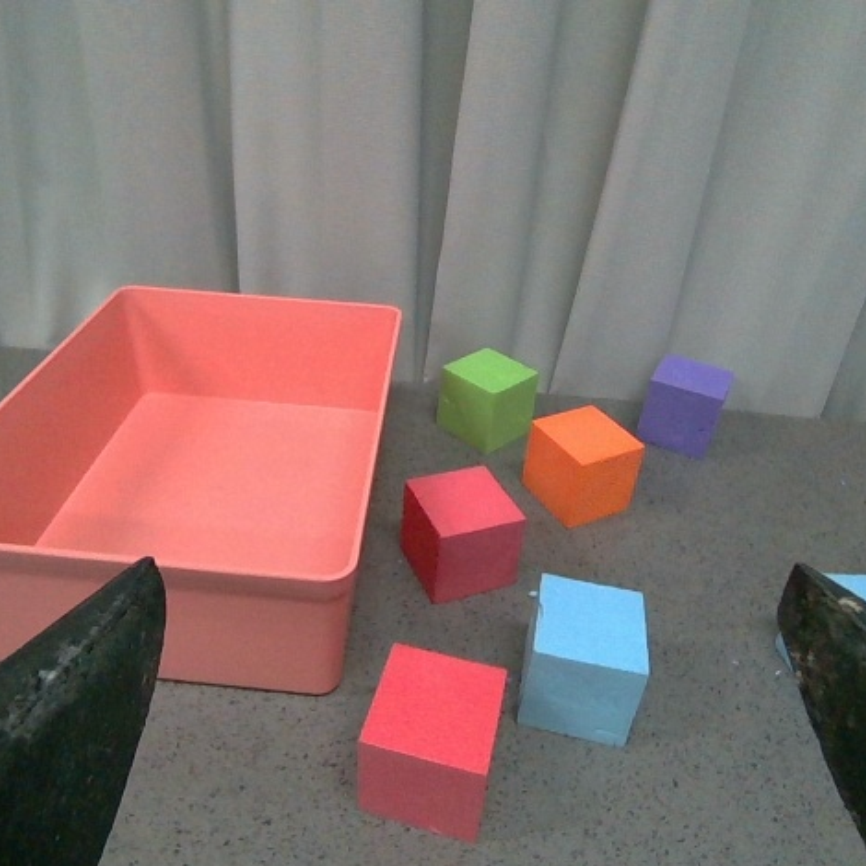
<question>Looking at the image, does the orange cube seen at (581,465) sit to the right of the end effector? Return a boolean.</question>
<answer>true</answer>
<question>For alignment with the red cube seen at (430,728), how much vertical motion in the tool frame does the gripper need? Report lengths in millimetres.</question>
<answer>down: 214</answer>
<question>How far should I advance the hand so its fingertips are level with the orange cube seen at (581,465)? Report lengths in millimetres.</question>
<answer>373</answer>
